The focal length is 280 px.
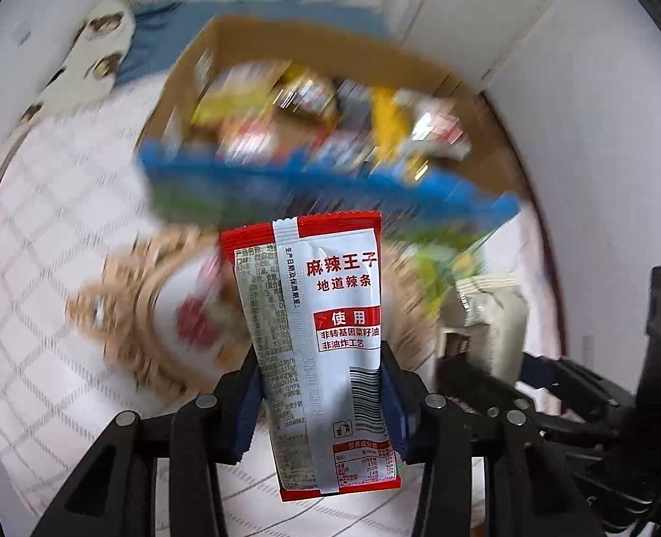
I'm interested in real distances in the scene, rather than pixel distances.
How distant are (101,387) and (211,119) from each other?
282 millimetres

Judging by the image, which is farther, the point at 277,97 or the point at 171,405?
the point at 277,97

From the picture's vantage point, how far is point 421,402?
78 millimetres

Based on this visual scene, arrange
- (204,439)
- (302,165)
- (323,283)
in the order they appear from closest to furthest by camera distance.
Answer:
(204,439)
(323,283)
(302,165)

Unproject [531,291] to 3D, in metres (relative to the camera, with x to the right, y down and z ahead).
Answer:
(0.305, 0.033, 0.347)

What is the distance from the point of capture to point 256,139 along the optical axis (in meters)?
0.244

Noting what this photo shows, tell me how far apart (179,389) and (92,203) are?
0.200 m

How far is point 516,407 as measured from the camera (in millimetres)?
117

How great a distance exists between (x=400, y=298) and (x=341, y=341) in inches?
7.55

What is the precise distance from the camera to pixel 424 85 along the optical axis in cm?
32.8

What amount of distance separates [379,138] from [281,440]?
0.300 m

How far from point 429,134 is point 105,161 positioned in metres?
0.365

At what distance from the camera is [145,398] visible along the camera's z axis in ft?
0.633

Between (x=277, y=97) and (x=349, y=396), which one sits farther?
(x=277, y=97)

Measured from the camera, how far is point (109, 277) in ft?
0.640

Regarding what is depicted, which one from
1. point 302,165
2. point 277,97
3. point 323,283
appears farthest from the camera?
point 277,97

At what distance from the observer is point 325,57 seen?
0.942 ft

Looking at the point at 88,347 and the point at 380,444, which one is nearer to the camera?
the point at 380,444

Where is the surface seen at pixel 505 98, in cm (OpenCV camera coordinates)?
(132.5, -126.2, 151.7)

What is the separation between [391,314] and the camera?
27.1cm

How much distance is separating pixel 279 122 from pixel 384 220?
0.159m

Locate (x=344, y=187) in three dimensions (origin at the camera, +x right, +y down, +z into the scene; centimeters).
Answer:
(1.0, -5.3, 17.9)

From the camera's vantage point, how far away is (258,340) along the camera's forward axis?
9.7 centimetres
